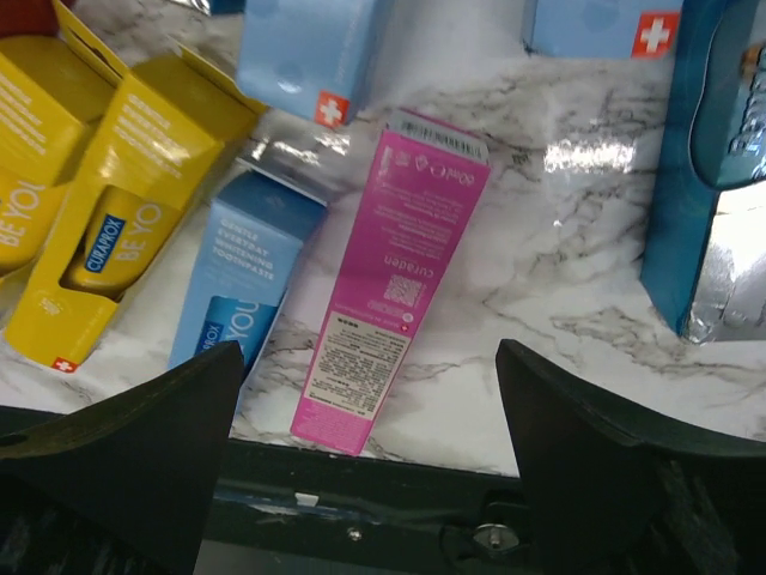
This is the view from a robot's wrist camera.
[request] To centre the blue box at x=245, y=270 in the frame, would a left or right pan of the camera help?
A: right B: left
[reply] B
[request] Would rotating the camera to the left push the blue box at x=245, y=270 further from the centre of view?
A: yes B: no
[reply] B
